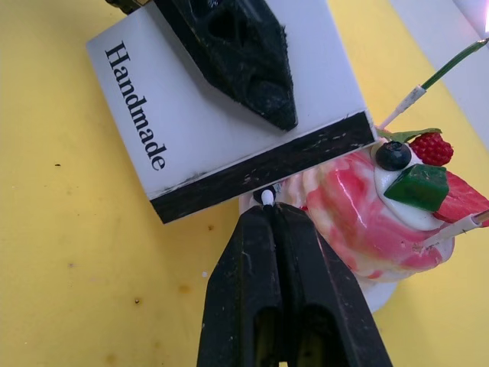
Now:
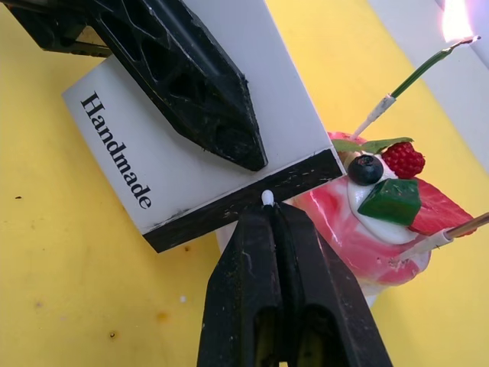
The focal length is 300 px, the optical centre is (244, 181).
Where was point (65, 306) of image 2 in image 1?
[95, 270]
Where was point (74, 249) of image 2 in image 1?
[105, 217]
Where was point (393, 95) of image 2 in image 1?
[423, 87]
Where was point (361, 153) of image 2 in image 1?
[389, 140]
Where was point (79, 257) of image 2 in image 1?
[109, 225]
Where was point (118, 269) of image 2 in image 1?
[145, 240]
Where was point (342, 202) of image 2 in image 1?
[369, 185]
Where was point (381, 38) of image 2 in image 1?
[406, 44]
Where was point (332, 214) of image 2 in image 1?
[358, 196]
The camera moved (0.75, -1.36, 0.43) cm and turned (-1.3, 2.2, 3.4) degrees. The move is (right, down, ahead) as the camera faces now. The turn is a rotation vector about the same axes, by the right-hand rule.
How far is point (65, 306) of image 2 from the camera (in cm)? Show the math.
Match in image 1: (95, 270)
Lens distortion: small
Without the rotation = (95, 270) rotated by (1.3, -2.2, -3.4) degrees = (87, 273)
Disparity in y = 273 - 306 = -33 px
Pixels from centre = 273 - 181 = 92 px
Depth = (focal length · move down - pixels from centre · move ahead) / disparity = (300 · (-1.36) - 92 · 0.43) / (-33) = (-408 - 39.56) / (-33) = -447.56 / (-33) = 13.6 cm
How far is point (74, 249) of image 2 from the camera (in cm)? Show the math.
Match in image 1: (105, 217)
Lens distortion: small
Without the rotation = (105, 217) rotated by (1.3, -2.2, -3.4) degrees = (93, 219)
Disparity in y = 219 - 249 = -30 px
Pixels from centre = 219 - 181 = 38 px
Depth = (focal length · move down - pixels from centre · move ahead) / disparity = (300 · (-1.36) - 38 · 0.43) / (-30) = (-408 - 16.34) / (-30) = -424.34 / (-30) = 14.1 cm
